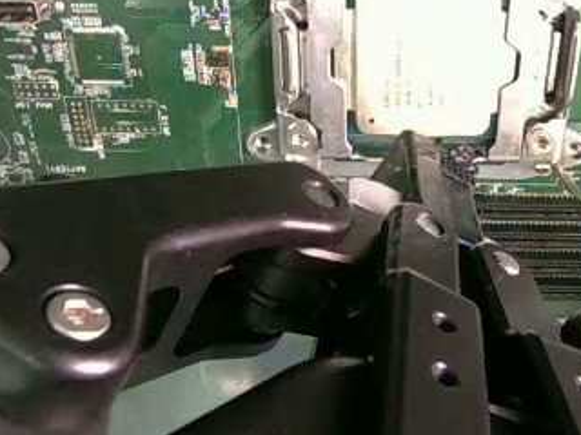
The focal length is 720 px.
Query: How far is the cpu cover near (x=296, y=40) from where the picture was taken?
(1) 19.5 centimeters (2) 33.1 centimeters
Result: 1
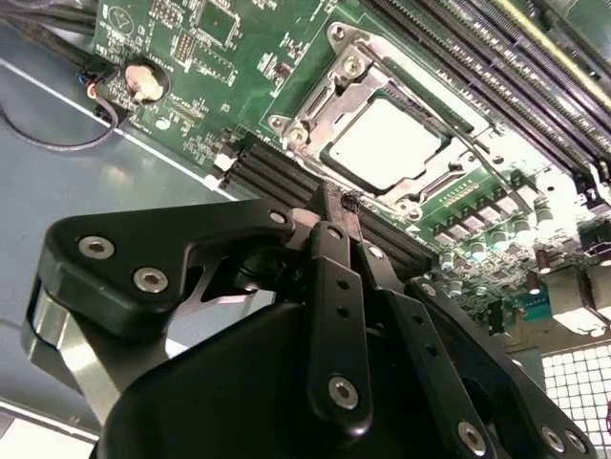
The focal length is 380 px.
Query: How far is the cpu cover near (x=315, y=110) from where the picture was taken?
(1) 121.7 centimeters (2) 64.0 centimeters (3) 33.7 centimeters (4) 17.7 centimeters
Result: 4
